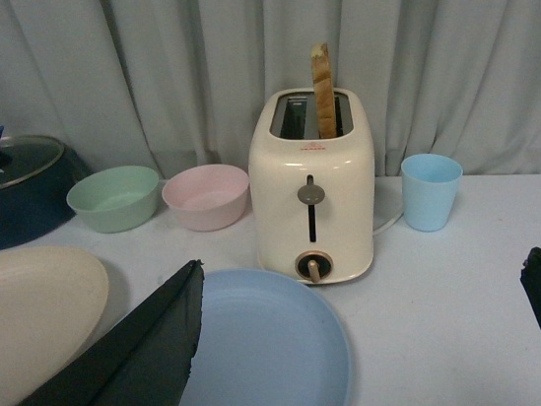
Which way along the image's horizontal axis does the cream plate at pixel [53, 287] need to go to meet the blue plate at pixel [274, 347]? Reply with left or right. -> Right.
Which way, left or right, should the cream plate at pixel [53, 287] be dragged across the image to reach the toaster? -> Right.
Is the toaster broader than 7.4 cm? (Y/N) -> Y.
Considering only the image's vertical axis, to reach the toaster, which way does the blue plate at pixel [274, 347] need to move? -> Up.
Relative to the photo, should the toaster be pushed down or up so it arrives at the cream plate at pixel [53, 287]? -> Down.
